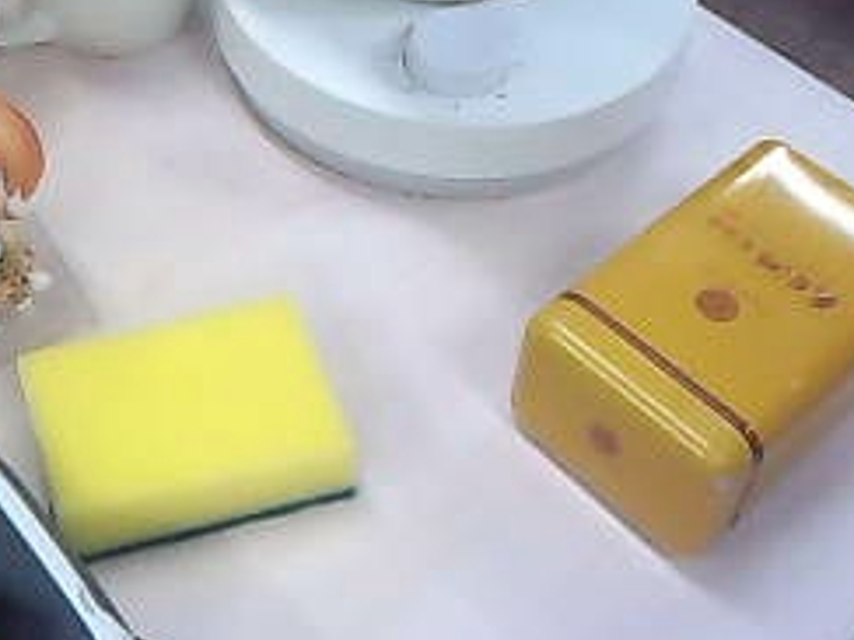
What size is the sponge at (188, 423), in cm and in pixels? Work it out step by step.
Real size ≈ 9.8 cm
Endpoints: (45, 459), (330, 388)
Size in pixels = √((330 - 45)² + (459 - 388)²) = 294 px
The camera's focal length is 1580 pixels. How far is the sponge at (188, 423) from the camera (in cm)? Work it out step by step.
Depth = focal length · real size / size in pixels = 1580 · 9.8 / 294 = 52.7 cm
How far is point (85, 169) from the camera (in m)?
0.654
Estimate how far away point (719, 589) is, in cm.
52.7
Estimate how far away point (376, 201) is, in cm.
64.4
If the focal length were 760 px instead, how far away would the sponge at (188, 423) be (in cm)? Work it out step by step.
Depth = focal length · real size / size in pixels = 760 · 9.8 / 294 = 25.3 cm
